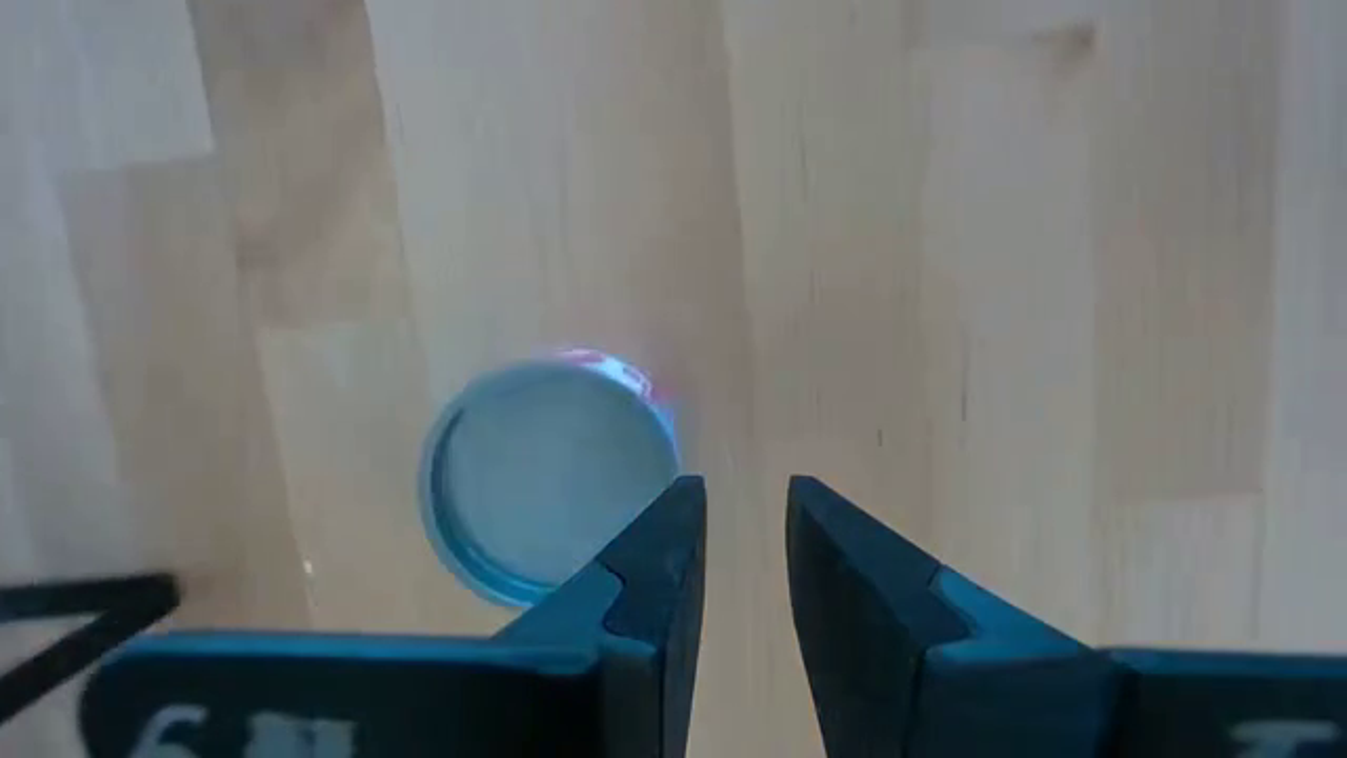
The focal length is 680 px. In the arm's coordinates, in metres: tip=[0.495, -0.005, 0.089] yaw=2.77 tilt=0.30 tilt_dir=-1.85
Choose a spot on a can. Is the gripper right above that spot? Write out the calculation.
Can: at (550, 462)
Going straight down, the gripper lands at: (725, 437)
Gap right in the picture ~ -0.045 m
Gap up in the picture ~ -0.004 m
Picture right, in the arm's axes = (cos(yaw), sin(yaw)) = (cos(2.77), sin(2.77)) = (-0.932, 0.363)
Picture up, in the arm's axes = (-sin(yaw), cos(yaw)) = (-0.363, -0.932)
Move = gap right * picture right + gap up * picture up = -0.045 * (-0.932, 0.363) + (-0.004) * (-0.363, -0.932) = (0.043, -0.013) m
Goal = tip + move = (0.495, -0.005) + (0.043, -0.013) = (0.538, -0.018) m
Length of the move = sqrt(0.043**2 + (-0.013)**2) = 0.045 m
Lined up (within 0.02 m)? 0.045 >= 0.02, so no
